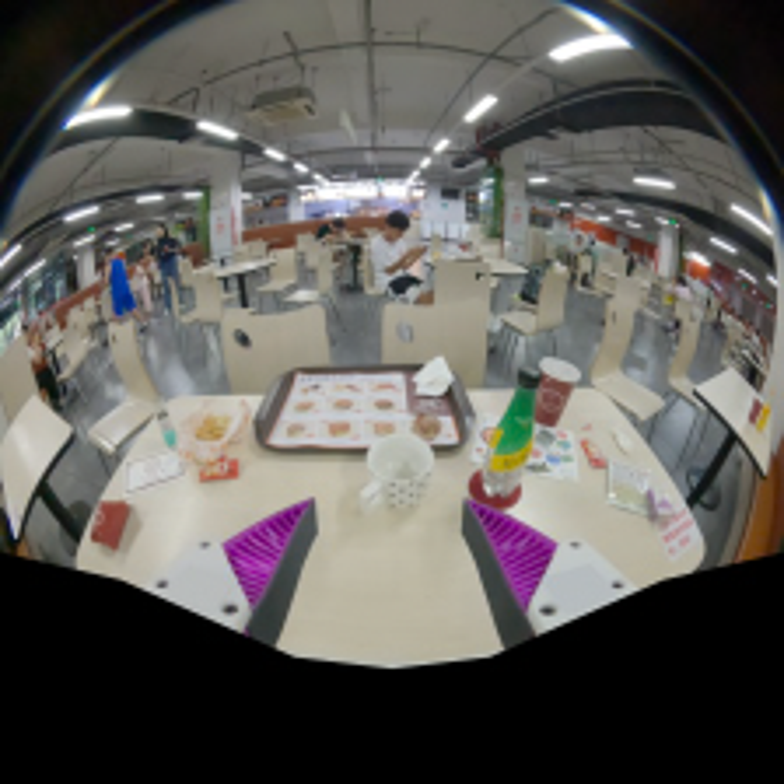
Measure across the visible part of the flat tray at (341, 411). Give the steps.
True size ≈ 43.3 cm
Edge pixels: (260, 407), (470, 407)
Apparent size = 470 − 260 = 210 px
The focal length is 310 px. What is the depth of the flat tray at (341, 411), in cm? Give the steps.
Depth = focal length × true size / apparent size = 310 × 43.3 / 210 = 63.9 cm
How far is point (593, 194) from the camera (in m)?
5.523
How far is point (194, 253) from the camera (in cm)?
568.6
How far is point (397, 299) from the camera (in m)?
2.571
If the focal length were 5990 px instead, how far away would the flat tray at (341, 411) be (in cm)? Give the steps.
Depth = focal length × true size / apparent size = 5990 × 43.3 / 210 = 1235.1 cm
